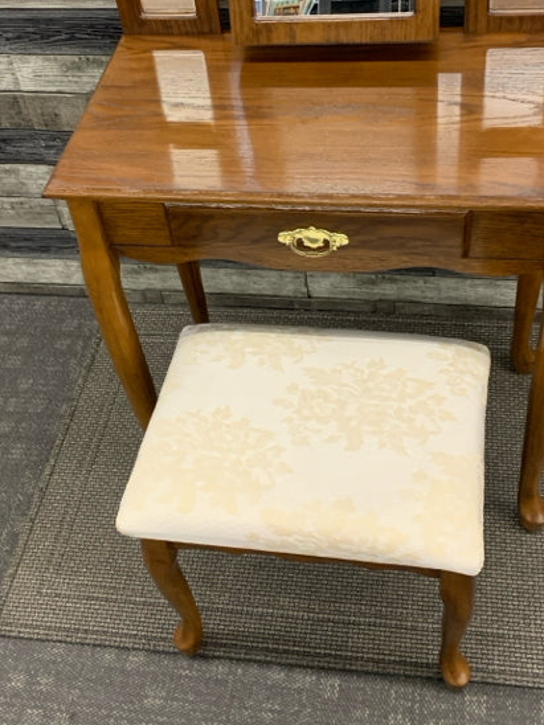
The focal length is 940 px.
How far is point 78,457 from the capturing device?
6.18 ft

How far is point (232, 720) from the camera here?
154 cm

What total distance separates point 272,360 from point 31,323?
97cm

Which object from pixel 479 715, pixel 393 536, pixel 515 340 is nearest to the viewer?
pixel 393 536

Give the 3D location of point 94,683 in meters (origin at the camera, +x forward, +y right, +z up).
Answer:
(1.60, -0.29, -0.52)

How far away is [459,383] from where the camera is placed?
1.32m

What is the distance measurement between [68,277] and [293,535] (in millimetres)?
1129

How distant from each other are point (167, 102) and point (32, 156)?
70cm

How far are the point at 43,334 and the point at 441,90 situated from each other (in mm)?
1187

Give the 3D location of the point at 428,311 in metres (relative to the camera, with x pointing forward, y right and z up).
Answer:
(2.01, 0.34, 0.11)

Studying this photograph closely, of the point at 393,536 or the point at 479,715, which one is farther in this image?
the point at 479,715

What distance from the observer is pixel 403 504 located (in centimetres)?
121

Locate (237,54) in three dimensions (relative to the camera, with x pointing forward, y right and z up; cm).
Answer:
(136, -5, 46)

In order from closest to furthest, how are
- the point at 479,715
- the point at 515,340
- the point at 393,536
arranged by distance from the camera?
the point at 393,536
the point at 479,715
the point at 515,340

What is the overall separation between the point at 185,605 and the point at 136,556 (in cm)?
27

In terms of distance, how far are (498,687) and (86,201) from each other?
99 centimetres

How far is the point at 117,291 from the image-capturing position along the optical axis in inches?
53.5

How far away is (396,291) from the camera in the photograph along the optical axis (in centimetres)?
197

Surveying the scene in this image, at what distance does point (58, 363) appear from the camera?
6.74 ft

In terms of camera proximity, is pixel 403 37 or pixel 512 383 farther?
pixel 512 383

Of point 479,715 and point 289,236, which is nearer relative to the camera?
point 289,236

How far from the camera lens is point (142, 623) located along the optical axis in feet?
5.44

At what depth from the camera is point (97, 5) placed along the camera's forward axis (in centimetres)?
159
